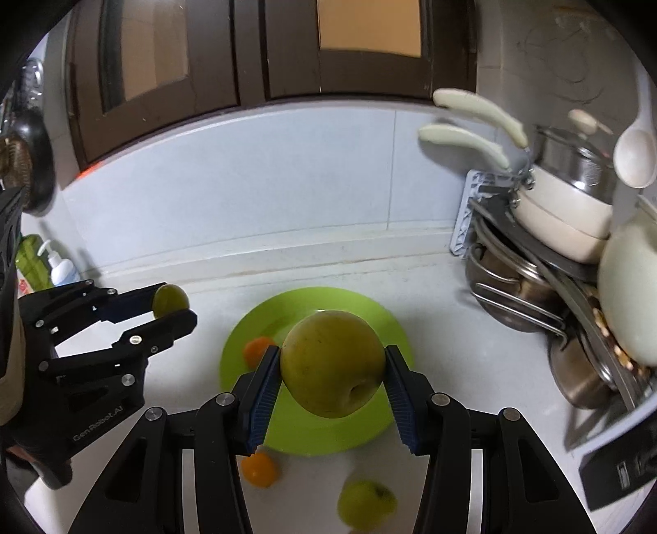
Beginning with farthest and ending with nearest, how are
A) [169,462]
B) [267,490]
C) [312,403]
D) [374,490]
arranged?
[267,490]
[374,490]
[312,403]
[169,462]

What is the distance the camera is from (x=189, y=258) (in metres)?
0.373

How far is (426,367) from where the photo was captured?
273 mm

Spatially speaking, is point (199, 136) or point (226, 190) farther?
point (226, 190)

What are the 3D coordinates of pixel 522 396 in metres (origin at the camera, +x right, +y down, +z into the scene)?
(0.236, 0.141, 0.223)

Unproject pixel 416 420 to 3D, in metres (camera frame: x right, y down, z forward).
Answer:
(0.025, 0.042, 0.065)

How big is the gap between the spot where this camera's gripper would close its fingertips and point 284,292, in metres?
0.222

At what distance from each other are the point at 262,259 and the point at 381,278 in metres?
0.190

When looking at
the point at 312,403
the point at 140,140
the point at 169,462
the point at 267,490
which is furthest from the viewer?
the point at 140,140

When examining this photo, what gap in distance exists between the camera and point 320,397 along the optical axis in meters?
0.091

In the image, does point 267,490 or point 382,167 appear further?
point 382,167

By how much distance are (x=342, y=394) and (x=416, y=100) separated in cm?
42.7

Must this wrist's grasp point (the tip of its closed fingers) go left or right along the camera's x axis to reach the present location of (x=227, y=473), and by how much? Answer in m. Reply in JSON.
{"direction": "left", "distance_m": 0.026}

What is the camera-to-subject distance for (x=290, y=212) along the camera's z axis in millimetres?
362

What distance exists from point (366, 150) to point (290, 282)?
227mm

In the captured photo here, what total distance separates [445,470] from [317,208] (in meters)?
0.359

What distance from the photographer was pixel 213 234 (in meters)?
0.362

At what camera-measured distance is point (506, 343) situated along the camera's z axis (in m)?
0.285

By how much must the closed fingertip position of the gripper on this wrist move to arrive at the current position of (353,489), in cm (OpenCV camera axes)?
(1.6, 13.0, 2.4)

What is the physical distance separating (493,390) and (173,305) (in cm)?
33.4

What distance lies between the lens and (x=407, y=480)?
0.178 metres

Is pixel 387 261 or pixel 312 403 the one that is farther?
pixel 387 261

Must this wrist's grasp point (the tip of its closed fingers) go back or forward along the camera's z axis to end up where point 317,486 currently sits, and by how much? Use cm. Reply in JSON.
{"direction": "forward", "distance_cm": 5.0}

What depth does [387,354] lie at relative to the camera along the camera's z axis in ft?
0.343

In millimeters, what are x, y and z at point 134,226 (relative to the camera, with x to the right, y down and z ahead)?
(-330, -94, 320)

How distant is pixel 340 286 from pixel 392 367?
11.30 inches

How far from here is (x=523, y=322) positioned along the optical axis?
0.921ft
